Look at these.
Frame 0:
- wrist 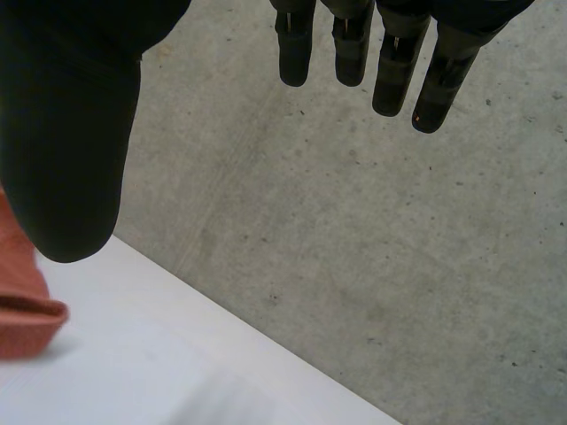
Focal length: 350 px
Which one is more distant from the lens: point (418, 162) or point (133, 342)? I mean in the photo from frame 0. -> Point (418, 162) is the more distant one.
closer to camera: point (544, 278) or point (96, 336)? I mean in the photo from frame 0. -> Pretty sure it's point (96, 336).
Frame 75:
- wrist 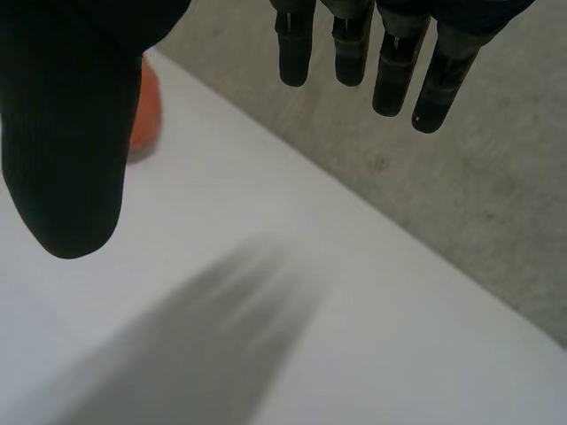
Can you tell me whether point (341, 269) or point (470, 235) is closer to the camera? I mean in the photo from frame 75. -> It looks like point (341, 269) is nearer.
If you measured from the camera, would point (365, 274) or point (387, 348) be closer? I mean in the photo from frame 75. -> Pretty sure it's point (387, 348).
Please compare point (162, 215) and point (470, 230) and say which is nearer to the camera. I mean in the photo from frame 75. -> Point (162, 215), by the look of it.
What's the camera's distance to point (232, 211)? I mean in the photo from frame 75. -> Roughly 388 millimeters from the viewpoint.
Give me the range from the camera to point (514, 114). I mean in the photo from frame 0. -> 613 millimeters or so.
